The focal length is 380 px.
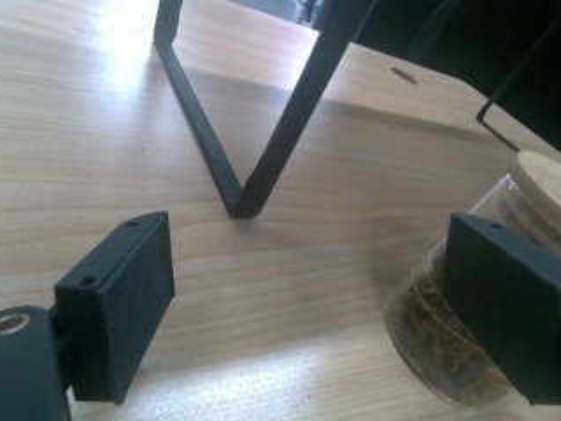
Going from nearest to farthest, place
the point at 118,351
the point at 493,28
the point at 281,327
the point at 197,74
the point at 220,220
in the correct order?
1. the point at 118,351
2. the point at 281,327
3. the point at 220,220
4. the point at 197,74
5. the point at 493,28

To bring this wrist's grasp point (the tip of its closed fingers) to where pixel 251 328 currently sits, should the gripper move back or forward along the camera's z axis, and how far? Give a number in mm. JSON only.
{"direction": "forward", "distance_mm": 28}

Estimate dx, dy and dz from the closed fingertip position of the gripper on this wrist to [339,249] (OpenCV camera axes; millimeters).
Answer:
(22, 13, 83)

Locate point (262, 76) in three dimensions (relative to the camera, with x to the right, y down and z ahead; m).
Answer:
(-0.016, -0.116, 0.330)

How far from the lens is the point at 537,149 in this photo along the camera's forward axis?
0.554 metres

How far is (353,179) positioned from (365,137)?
7.8cm

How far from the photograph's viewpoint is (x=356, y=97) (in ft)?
1.298

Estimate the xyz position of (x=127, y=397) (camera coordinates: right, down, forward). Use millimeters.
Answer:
(-44, 54, 108)

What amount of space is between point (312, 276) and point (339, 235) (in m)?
0.039

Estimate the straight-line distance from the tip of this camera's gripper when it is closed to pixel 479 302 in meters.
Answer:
0.048

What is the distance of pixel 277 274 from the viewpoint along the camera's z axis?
167mm

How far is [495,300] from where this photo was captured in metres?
0.082

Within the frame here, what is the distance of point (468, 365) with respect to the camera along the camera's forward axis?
0.142 m

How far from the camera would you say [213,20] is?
0.392 metres

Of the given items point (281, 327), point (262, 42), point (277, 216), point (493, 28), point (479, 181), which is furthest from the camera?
point (493, 28)

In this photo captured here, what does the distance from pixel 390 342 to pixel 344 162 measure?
0.465 ft

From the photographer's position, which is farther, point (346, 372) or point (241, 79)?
point (241, 79)

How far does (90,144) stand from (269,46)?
0.276 metres

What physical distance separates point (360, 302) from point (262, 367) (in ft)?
0.204

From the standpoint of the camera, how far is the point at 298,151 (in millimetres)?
257

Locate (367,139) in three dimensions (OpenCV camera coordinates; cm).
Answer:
(7.3, -6.0, 32.2)

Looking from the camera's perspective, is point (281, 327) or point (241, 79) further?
point (241, 79)

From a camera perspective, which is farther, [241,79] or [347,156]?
[241,79]

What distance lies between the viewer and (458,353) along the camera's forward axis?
5.62 inches

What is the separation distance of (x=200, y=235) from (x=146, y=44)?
0.628ft

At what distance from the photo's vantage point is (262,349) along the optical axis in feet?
0.450

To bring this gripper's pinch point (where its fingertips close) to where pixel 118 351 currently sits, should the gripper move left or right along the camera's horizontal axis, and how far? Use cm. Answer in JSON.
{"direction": "left", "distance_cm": 3.7}
